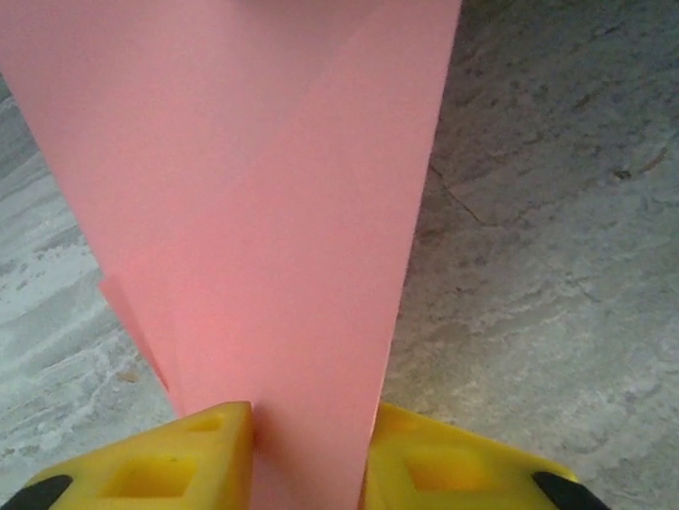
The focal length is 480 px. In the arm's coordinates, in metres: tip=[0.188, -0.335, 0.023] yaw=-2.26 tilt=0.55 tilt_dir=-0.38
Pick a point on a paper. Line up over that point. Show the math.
Paper: at (234, 128)
Going straight down, the gripper lands at: (298, 427)
Error right in the image ≈ -0.014 m
Error up in the image ≈ 0.059 m
Image right, in the arm's axes = (cos(yaw), sin(yaw)) = (cos(-2.26), sin(-2.26)) = (-0.636, -0.772)
Image up, in the arm's axes = (-sin(yaw), cos(yaw)) = (0.772, -0.636)
Move = error right · image right + error up · image up = -0.014 · (-0.636, -0.772) + 0.059 · (0.772, -0.636) = (0.054, -0.027) m
New position = tip + move = (0.188, -0.335) + (0.054, -0.027) = (0.242, -0.362) m
Distance to move = √(0.054² + (-0.027)²) = 0.060 m
Lined up before moving (within 0.02 m)? 0.060 ≥ 0.02, so no
